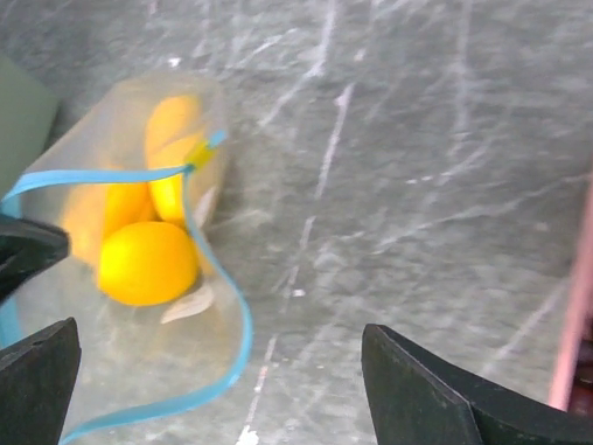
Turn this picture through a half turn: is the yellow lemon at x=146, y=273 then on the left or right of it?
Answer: right
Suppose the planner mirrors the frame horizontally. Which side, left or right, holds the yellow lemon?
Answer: right
